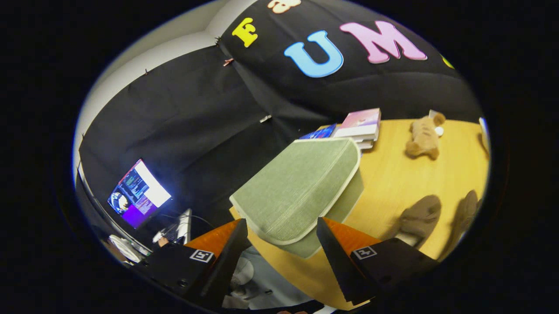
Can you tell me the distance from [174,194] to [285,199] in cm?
99.5

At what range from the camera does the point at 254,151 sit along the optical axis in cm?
107.0

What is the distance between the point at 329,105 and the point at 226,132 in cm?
74.4

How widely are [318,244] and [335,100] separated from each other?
817 millimetres

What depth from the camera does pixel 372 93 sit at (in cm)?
53.7

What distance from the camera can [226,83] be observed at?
3.093 feet

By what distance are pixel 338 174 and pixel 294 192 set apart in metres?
0.084

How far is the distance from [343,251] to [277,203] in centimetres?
16.5

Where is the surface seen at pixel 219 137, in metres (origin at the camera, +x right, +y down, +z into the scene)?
(-0.467, -0.212, 0.949)

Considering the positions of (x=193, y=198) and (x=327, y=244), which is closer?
(x=327, y=244)

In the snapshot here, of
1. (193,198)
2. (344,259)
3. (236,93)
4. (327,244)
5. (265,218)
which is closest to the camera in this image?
(344,259)

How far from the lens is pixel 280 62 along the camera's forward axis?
71.8 cm

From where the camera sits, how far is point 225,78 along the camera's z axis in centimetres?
93.4

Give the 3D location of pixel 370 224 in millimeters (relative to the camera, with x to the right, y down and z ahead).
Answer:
(193, 159, 248)

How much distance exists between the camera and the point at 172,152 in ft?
2.550

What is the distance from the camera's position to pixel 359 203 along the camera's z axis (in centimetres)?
32.1

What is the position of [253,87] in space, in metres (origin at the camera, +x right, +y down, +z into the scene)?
(-0.253, -0.717, 1.016)

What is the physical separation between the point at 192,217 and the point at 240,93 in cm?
119.2

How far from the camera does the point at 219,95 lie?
36.62 inches

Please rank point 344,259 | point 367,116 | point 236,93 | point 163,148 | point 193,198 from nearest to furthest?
point 344,259, point 367,116, point 163,148, point 193,198, point 236,93

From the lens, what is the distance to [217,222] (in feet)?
3.054

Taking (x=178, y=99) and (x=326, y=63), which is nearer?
(x=326, y=63)
